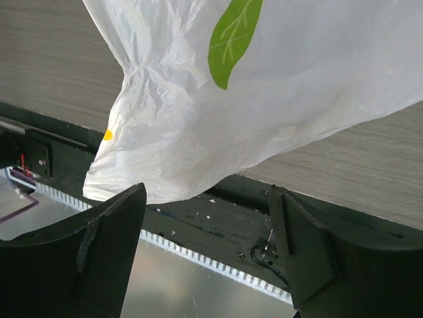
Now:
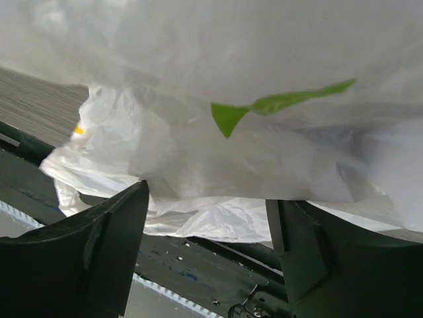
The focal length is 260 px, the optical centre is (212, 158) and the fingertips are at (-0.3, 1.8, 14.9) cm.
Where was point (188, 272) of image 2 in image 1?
[216, 230]
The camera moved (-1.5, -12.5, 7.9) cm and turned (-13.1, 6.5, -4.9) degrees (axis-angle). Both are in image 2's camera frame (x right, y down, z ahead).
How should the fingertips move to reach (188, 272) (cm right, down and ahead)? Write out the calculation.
Match in image 1: (216, 230)
Lens distortion: small
Without the rotation = (216, 230) rotated by (13.1, -6.5, 4.9) degrees = (183, 168)
Disparity in y = 168 − 272 = -104 px
Pixels from centre = 168 − 158 = 10 px
Depth = (focal length × move down − pixels from centre × move ahead) / disparity = (260 × (-12.5) − 10 × 7.9) / (-104) = (-3250 − 79) / (-104) = -3329 / (-104) = 32.0 cm
Right of the camera = (x − centre x) × depth / focal length = (188 − 212) × 32.0 / 260 = -3.0 cm
Down from the camera = (y − centre y) × depth / focal length = (272 − 158) × 32.0 / 260 = 14.0 cm
From the fingertips = (right, down, depth) − fingertips = (-3.0, 14.0, 32.0) − (-0.3, 1.8, 14.9) = (-2.7, 12.2, 17.1) cm
Between the fingers? no
